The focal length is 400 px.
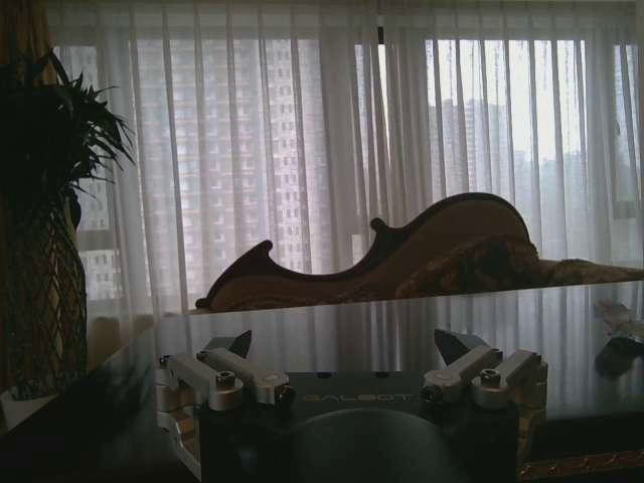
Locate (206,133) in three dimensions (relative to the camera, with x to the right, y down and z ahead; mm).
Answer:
(-703, -683, 2391)

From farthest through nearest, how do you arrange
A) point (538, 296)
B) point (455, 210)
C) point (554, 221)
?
point (554, 221), point (455, 210), point (538, 296)

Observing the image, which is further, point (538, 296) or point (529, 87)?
point (529, 87)

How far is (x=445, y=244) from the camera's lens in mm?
1935

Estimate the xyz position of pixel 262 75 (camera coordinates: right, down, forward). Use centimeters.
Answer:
(-37.3, -104.3, 241.7)

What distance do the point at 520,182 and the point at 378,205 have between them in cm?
99.7

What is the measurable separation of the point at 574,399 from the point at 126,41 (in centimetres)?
277.6

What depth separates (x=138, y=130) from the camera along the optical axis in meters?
2.348

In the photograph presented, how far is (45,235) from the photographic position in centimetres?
165.7

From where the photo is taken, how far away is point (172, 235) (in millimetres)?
2387

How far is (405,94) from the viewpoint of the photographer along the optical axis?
8.404 ft

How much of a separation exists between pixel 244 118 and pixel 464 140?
1435mm

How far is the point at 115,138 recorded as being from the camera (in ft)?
6.179

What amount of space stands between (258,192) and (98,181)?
0.943 meters

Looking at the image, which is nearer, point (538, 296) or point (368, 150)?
point (538, 296)

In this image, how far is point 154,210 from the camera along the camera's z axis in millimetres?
2371

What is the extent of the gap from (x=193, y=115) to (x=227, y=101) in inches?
8.75

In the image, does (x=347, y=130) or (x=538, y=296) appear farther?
(x=347, y=130)

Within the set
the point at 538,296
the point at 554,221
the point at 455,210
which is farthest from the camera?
the point at 554,221

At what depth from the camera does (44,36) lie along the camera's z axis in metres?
2.174

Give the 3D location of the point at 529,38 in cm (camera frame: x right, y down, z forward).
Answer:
(138.9, -139.6, 263.8)

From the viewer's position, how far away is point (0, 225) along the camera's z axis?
5.203 feet

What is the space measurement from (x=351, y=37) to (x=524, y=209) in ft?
5.245
